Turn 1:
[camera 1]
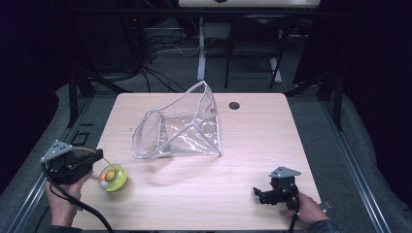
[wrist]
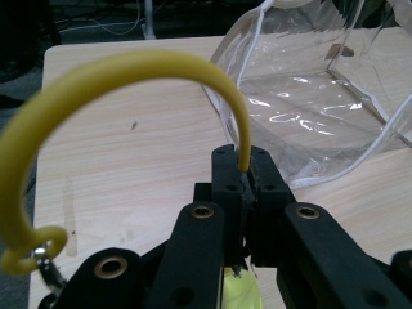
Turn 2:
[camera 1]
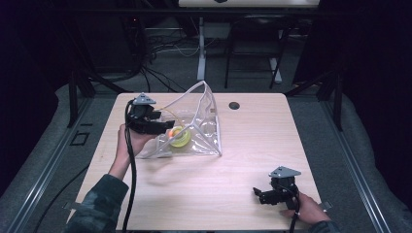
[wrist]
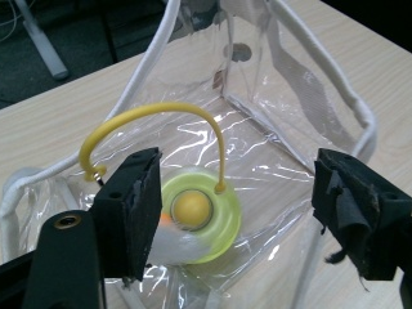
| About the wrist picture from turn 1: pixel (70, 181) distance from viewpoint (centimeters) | 30.3 |
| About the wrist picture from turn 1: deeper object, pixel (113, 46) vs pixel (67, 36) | pixel (67, 36) |
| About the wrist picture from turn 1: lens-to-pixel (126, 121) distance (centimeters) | 37.1 |
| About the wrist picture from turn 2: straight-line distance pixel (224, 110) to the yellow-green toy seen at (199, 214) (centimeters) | 17.9 |
